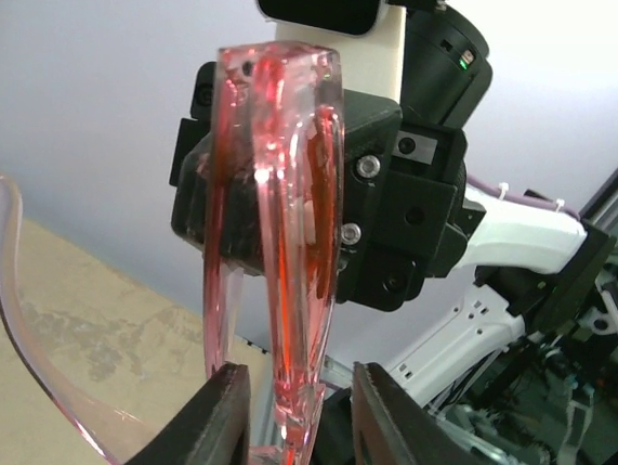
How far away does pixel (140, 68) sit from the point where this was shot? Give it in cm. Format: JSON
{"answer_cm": 67.2}
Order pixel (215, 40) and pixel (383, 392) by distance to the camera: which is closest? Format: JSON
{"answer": "pixel (383, 392)"}
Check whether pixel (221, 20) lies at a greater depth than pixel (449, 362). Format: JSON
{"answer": true}
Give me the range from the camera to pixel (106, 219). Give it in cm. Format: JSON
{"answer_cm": 74.4}
